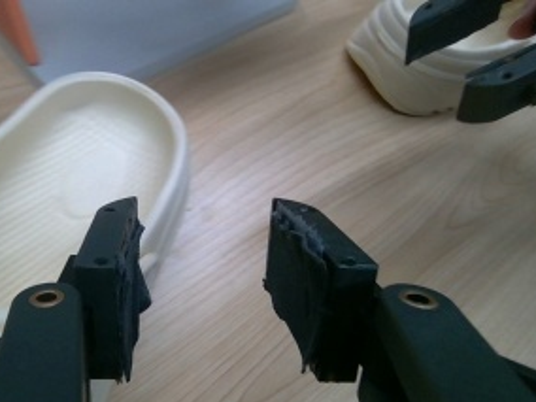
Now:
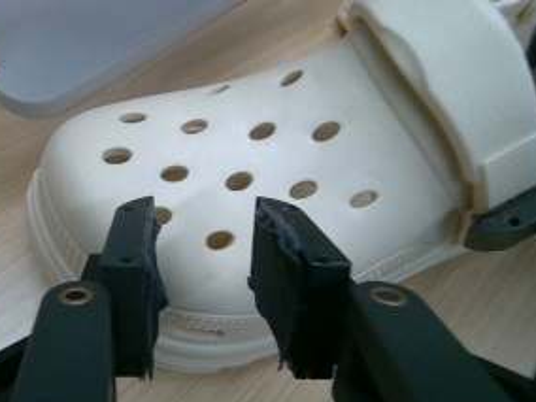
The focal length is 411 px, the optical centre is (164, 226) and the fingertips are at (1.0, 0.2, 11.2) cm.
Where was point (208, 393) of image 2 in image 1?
[195, 355]
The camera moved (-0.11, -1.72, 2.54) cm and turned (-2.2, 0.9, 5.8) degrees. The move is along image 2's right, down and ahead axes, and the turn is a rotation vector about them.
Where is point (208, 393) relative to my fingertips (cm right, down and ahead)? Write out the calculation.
Same point in image 1: (195, 355)
Lens distortion: small
With the camera's turn undone = (195, 355) rotated by (2.2, -0.9, -5.8) degrees = (200, 334)
Parallax in y = 334 − 393 = -59 px
Pixels from centre = 334 − 226 = 108 px
Depth = (focal length × move down − pixels from centre × move ahead) / parallax = (411 × (-1.72) − 108 × 2.54) / (-59) = (-706.92 − 274.32) / (-59) = -981.24 / (-59) = 16.6 cm
Right of the camera = (x − centre x) × depth / focal length = (208 − 164) × 16.6 / 411 = 1.8 cm
Down from the camera = (y − centre y) × depth / focal length = (393 − 226) × 16.6 / 411 = 6.7 cm
From the fingertips = (right, down, depth) − fingertips = (1.8, 6.7, 16.6) − (1.0, 0.2, 11.2) = (0.8, 6.5, 5.4) cm
Between the fingers? no
